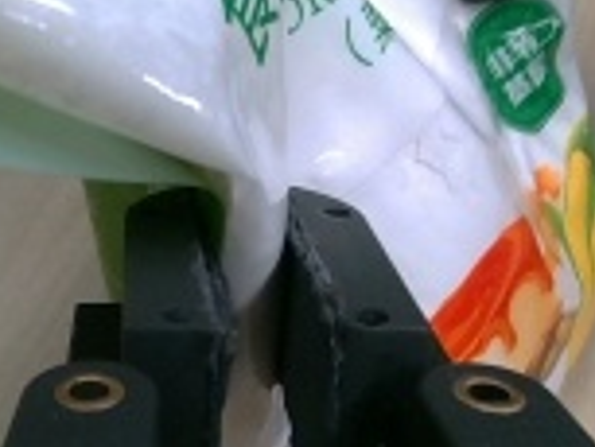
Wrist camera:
Checking: how far is point (x=309, y=227) from my camera right now? Use inches.
Answer: Approximately 3.6 inches.
Tell me which of point (x=266, y=363) and point (x=495, y=239) sits nearer to the lens.
Answer: Point (x=266, y=363).
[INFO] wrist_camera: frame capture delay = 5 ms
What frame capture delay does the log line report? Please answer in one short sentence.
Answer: The reported frame capture delay is 5 ms.
If I'm looking through this camera, how far away is the bag seen at (x=274, y=33)? Use inches.
Answer: Approximately 3.9 inches.
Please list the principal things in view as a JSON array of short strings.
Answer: ["black gripper jaws", "white plastic packaging with printed graphics", "pale green material", "light-coloured surface"]
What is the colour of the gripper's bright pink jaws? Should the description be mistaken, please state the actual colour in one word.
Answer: Black
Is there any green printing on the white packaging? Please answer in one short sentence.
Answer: Yes, there is green printing on the white packaging.
